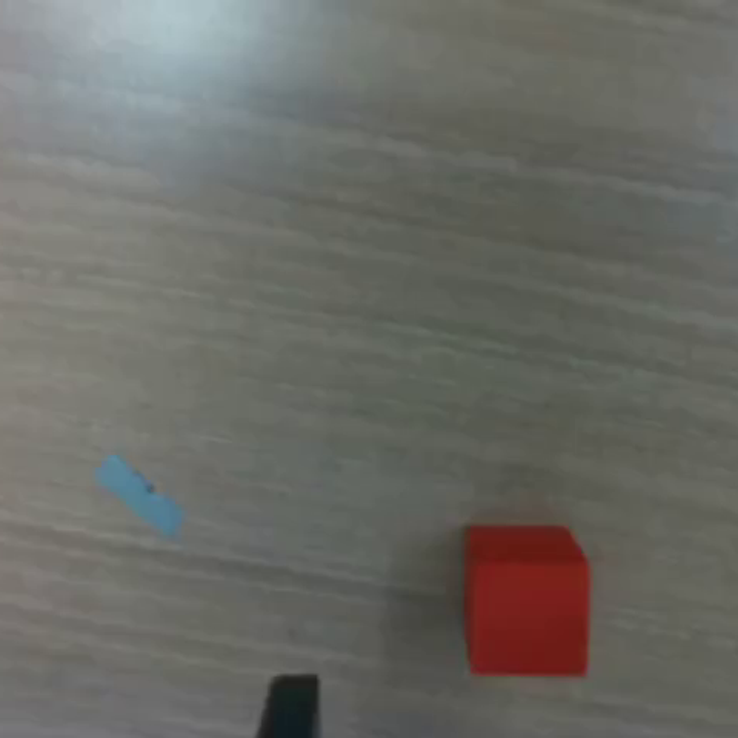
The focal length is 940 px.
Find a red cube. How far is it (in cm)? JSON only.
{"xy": [528, 588], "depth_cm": 20.0}
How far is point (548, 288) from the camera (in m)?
0.216
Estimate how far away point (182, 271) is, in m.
0.216
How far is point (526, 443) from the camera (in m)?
0.222
